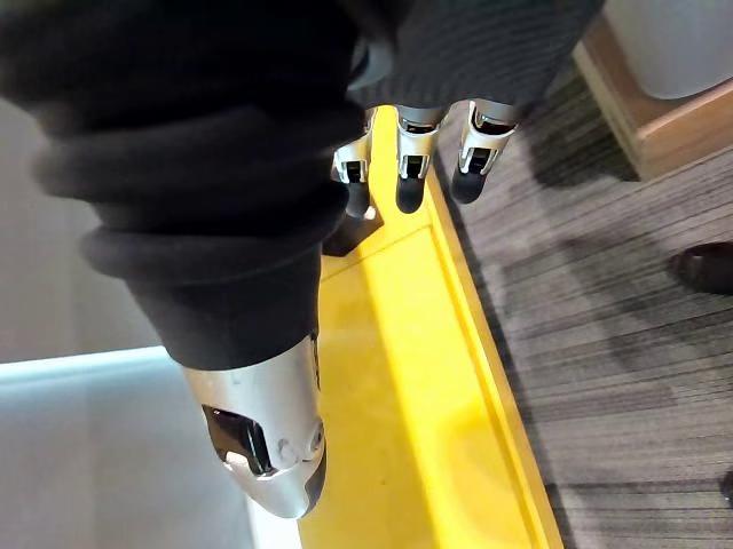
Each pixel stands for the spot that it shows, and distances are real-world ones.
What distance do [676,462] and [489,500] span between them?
28.7 cm

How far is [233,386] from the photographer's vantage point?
6.4 centimetres

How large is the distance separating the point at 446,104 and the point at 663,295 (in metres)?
0.588

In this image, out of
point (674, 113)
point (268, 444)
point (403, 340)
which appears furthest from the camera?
point (403, 340)

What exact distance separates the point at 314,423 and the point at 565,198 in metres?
0.634

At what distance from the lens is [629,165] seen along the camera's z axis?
52.3 cm

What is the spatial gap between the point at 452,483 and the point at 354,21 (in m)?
0.530

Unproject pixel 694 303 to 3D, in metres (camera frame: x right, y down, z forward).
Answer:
(0.461, 0.023, 0.474)

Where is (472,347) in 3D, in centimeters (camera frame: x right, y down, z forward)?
(15.4, 8.2, 47.1)

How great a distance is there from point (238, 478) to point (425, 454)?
0.475 m

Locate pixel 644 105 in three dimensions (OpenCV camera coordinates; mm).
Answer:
(287, -183, 348)

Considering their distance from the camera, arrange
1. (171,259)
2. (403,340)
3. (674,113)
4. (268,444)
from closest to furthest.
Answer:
(171,259)
(268,444)
(674,113)
(403,340)

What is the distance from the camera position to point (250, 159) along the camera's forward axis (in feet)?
0.155

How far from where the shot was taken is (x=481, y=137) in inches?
5.50

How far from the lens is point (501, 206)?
2.106 ft

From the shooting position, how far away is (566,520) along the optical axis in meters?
0.569

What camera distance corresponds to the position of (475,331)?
476mm

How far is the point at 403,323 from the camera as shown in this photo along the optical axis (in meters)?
0.516

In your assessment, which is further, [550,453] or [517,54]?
[550,453]

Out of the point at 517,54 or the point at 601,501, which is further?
the point at 601,501

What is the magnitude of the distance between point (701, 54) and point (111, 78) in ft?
1.387

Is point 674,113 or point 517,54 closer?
point 517,54

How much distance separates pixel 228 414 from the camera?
0.067m
